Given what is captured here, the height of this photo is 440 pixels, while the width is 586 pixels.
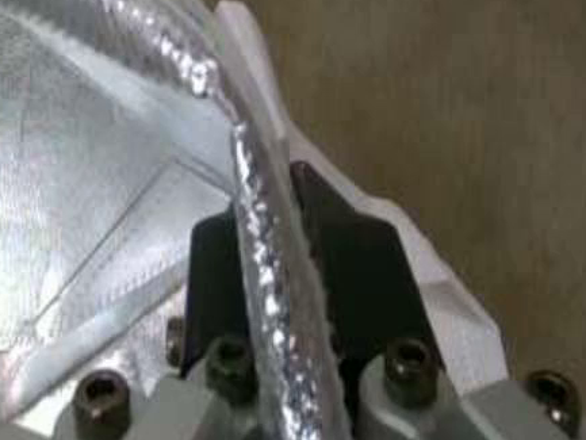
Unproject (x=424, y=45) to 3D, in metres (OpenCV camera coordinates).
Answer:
(0.175, -0.177, 0.902)

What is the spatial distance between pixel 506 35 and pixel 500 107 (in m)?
0.100

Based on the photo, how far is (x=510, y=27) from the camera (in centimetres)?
90.9

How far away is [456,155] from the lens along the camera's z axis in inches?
32.11

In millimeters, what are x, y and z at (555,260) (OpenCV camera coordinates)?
(281, 32, 744)

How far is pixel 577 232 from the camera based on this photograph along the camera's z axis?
0.760 meters

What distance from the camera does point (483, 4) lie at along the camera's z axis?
93.1cm

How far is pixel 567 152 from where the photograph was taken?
31.93 inches

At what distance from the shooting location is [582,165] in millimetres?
802

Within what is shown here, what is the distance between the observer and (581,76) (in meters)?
0.863

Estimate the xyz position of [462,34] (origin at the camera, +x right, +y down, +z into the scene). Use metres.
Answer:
(0.226, -0.189, 0.909)

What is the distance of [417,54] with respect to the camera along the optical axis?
89.5 centimetres

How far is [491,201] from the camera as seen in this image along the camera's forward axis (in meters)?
0.782
